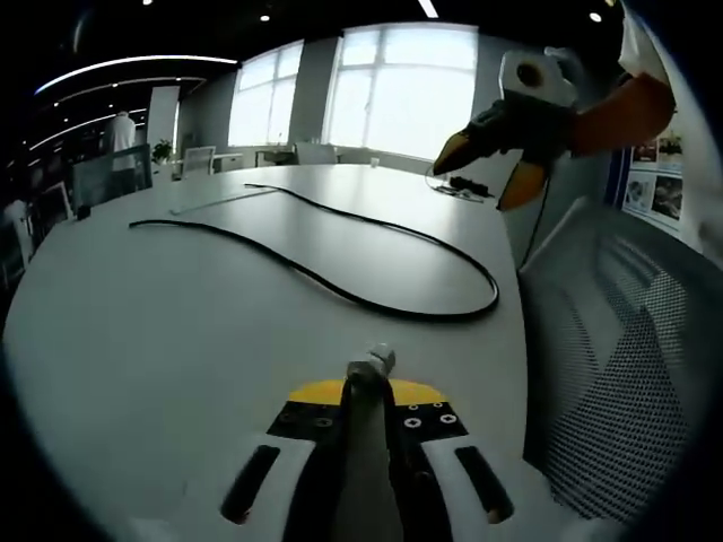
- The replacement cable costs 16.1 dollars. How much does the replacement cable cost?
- 16.1 dollars
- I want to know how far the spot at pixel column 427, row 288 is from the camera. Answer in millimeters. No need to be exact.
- Along the camera's viewing axis, the spot at pixel column 427, row 288 is 239 mm out.
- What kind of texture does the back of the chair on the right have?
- a perforated mesh
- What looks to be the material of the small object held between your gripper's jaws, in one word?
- metal
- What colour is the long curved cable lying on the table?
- black
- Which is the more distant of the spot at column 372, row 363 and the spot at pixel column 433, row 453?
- Of the spot at column 372, row 363 and the spot at pixel column 433, row 453, the camera is farther from the spot at column 372, row 363.
